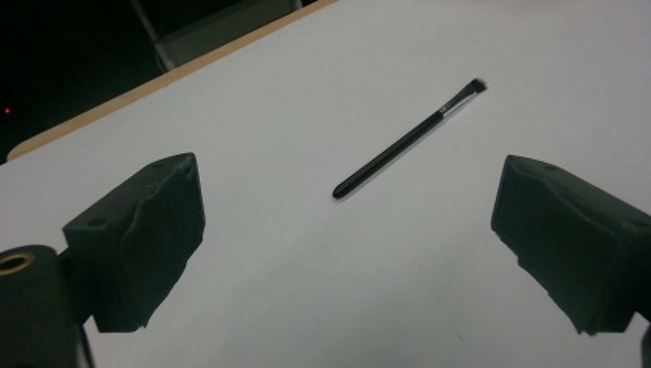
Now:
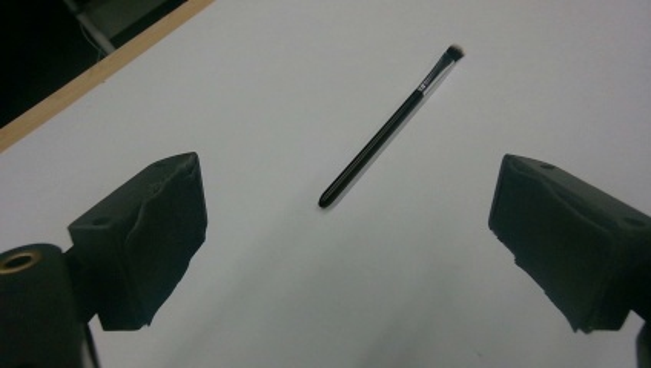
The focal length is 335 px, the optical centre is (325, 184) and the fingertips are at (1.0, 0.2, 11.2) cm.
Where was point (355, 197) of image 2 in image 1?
[367, 193]
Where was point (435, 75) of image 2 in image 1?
[457, 101]
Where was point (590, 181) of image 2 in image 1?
[594, 183]
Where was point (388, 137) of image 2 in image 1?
[406, 147]
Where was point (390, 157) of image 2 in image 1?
[405, 163]
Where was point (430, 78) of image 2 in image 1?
[452, 103]
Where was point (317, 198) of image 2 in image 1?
[331, 190]
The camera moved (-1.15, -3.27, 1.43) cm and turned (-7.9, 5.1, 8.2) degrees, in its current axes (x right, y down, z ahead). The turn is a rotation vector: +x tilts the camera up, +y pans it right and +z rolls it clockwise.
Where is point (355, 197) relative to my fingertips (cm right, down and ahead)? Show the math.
In image 1: (367, 193)
Lens distortion: small
Corrected for the turn = (367, 193) rotated by (7.9, -5.1, -8.2) degrees = (335, 143)
Disparity in y = 143 - 197 = -54 px
Pixels from centre = 143 - 184 = -41 px
Depth = (focal length × move down - pixels from centre × move ahead) / disparity = (335 × (-3.27) - (-41) × 1.43) / (-54) = (-1095.45 - (-58.63)) / (-54) = -1036.82 / (-54) = 19.2 cm
Right of the camera = (x - centre x) × depth / focal length = (355 - 325) × 19.2 / 335 = 1.7 cm
Down from the camera = (y - centre y) × depth / focal length = (197 - 184) × 19.2 / 335 = 0.7 cm
Offset = (right, down, depth) - fingertips = (1.7, 0.7, 19.2) - (1.0, 0.2, 11.2) = (0.7, 0.5, 8.0) cm
Is that point where the fingertips would close? no
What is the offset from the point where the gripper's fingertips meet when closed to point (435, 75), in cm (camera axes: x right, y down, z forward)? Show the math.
In image 1: (457, 101)
Lens distortion: small
Corrected for the turn = (457, 101) rotated by (7.9, -5.1, -8.2) degrees = (413, 37)
Disparity in y = 37 - 75 = -38 px
Pixels from centre = 37 - 184 = -147 px
Depth = (focal length × move down - pixels from centre × move ahead) / disparity = (335 × (-3.27) - (-147) × 1.43) / (-38) = (-1095.45 - (-210.21)) / (-38) = -885.24 / (-38) = 23.3 cm
Right of the camera = (x - centre x) × depth / focal length = (435 - 325) × 23.3 / 335 = 7.7 cm
Down from the camera = (y - centre y) × depth / focal length = (75 - 184) × 23.3 / 335 = -7.6 cm
Offset = (right, down, depth) - fingertips = (7.7, -7.6, 23.3) - (1.0, 0.2, 11.2) = (6.7, -7.8, 12.1) cm
Is that point where the fingertips would close? no
